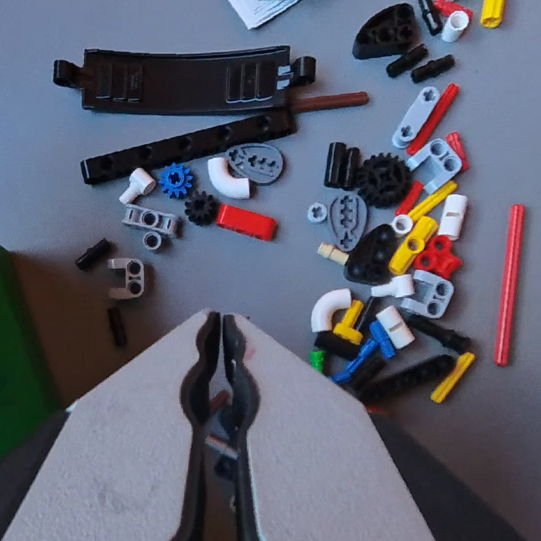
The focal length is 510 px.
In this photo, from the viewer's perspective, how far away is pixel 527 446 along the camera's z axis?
20.6 cm

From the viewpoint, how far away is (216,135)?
217mm

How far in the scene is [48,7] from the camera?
0.233 metres

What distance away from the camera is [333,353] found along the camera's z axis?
20.5cm

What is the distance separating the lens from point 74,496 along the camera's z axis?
71 millimetres

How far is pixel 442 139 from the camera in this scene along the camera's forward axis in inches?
8.96
